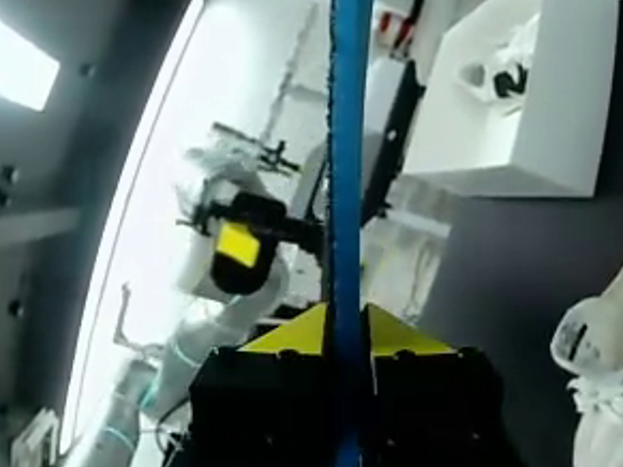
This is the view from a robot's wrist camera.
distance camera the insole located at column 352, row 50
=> 0.078 m
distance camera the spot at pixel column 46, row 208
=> 4.007 m
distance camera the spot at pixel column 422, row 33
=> 4.260 m
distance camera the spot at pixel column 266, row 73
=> 4.660 m
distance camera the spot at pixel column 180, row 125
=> 4.713 m
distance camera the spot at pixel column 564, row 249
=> 0.528 m
